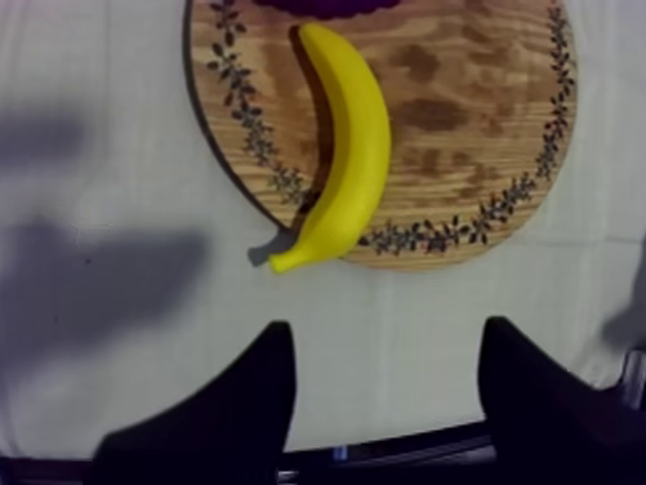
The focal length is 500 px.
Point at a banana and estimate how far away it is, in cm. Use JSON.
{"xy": [352, 141], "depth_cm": 30.2}
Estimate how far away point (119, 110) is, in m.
0.268
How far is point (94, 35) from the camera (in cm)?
25.5
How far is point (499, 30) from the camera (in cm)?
39.1
